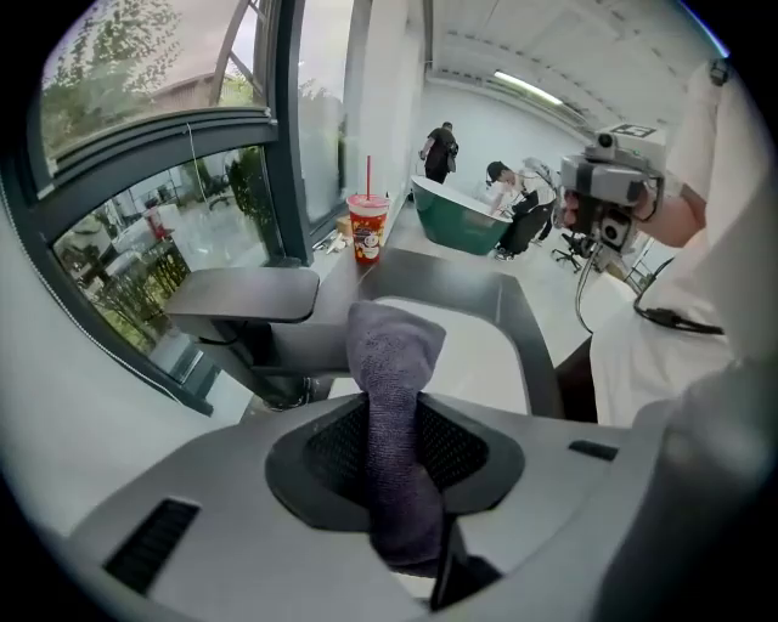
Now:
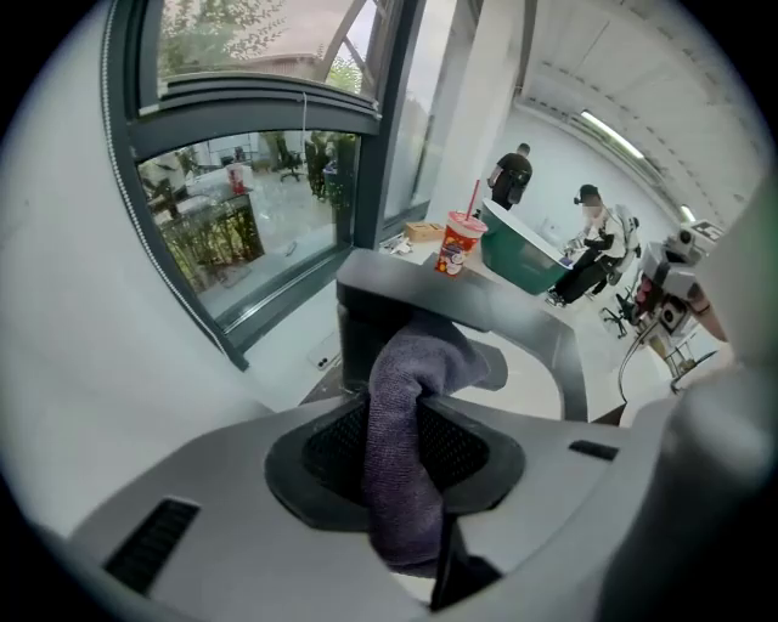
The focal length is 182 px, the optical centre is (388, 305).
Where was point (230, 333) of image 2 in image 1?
[186, 381]
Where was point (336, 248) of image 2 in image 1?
[270, 264]
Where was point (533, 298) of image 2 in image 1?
[482, 259]
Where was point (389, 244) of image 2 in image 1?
[323, 245]
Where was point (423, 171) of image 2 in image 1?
[346, 164]
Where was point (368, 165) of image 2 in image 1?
[278, 173]
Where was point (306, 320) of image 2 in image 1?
hidden
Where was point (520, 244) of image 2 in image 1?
[459, 212]
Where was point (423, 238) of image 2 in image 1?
hidden
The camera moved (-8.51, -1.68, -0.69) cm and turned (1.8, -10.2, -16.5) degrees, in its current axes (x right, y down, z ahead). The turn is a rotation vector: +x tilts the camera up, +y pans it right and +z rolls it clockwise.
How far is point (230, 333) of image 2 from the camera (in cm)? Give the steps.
Match in image 1: (186, 381)
Lens distortion: too large to triangulate
Depth by eye ~ 50.6 cm
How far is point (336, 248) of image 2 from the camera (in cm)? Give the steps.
Match in image 1: (270, 264)
Lens distortion: too large to triangulate
Depth by eye ~ 92.4 cm
